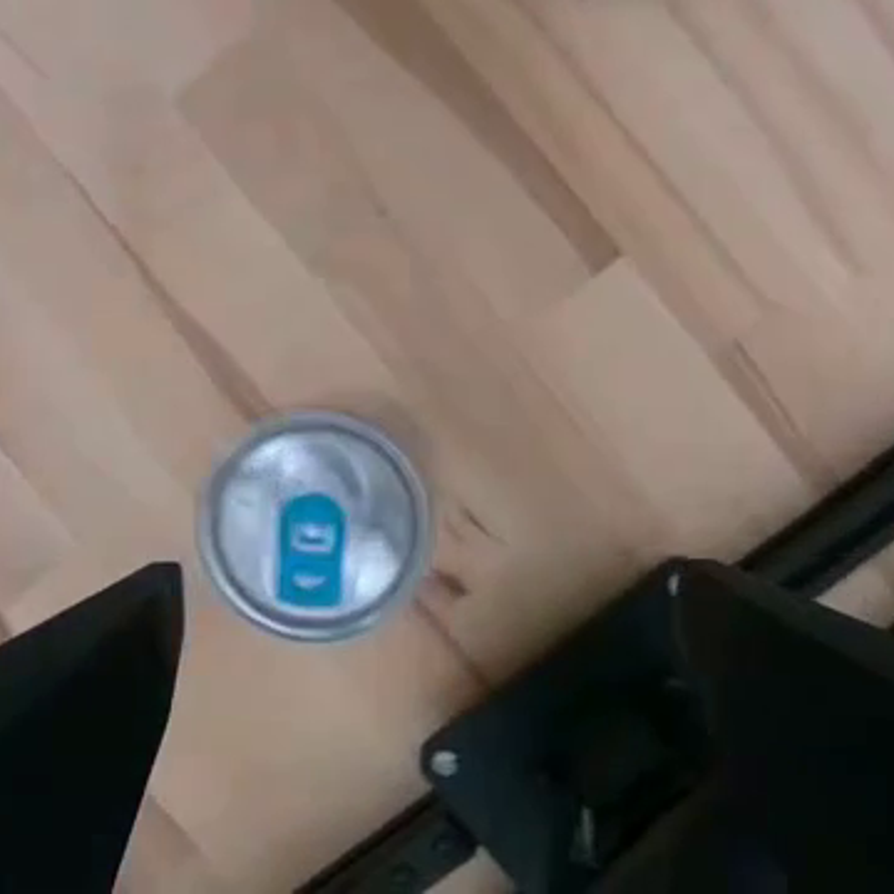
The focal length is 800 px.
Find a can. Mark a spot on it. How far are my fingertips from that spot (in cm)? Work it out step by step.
Where the fingertips would meet: at (440, 588), depth ≈ 10.9 cm
Can: at (311, 505), depth ≈ 17.4 cm
Forward = object depth − fingertip depth = 17.4 − 10.9 = 6.5 cm
Right of the fingertips ≈ -2.2 cm
Down from the fingertips ≈ -0.7 cm
Distance = √(forward² + right² + down²) = √(6.5² + (-2.2)² + (-0.7)²) = 6.9 cm
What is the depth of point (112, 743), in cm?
8.3
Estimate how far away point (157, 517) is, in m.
0.314
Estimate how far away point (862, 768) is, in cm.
7.3
